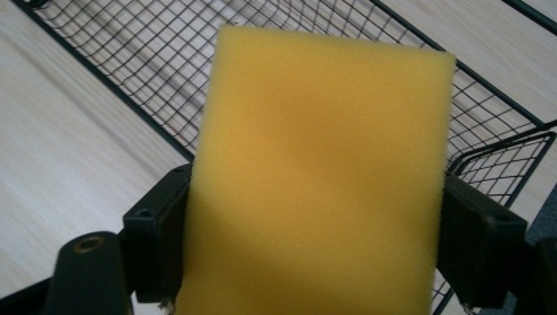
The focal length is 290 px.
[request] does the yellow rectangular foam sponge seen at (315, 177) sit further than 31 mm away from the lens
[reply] yes
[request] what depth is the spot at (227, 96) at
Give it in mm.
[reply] about 71 mm
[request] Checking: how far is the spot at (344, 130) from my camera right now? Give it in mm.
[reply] about 69 mm
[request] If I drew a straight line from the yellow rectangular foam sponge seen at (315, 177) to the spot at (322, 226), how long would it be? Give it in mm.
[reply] about 12 mm
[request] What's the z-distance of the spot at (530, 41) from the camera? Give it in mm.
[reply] about 252 mm
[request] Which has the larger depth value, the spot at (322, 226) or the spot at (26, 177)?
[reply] the spot at (26, 177)
